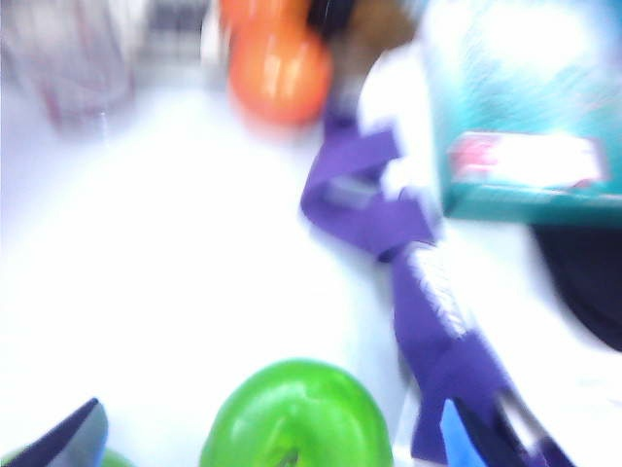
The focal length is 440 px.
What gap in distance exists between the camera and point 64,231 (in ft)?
1.013

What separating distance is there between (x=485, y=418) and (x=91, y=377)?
0.207 metres

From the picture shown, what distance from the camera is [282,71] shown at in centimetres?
32.3

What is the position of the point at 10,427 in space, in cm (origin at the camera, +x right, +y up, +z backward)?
(-16.2, -10.3, -23.2)

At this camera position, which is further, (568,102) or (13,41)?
(13,41)

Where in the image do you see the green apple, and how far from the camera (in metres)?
(296,418), 0.177 metres

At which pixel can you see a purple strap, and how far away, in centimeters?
(389, 214), 24.7 centimeters

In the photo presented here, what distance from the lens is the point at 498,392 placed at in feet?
0.630

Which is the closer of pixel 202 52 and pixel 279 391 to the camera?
pixel 279 391

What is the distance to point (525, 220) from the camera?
24.1 cm

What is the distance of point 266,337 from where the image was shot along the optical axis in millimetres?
265

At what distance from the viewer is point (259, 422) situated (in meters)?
0.177

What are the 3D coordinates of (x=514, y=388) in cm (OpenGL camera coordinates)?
(8.9, -7.0, -19.9)

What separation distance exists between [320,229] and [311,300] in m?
0.048

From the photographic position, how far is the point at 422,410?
0.209 meters

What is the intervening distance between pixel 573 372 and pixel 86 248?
11.72 inches

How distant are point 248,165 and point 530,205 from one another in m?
0.208

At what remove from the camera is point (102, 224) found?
12.31 inches

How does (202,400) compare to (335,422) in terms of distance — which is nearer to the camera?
(335,422)
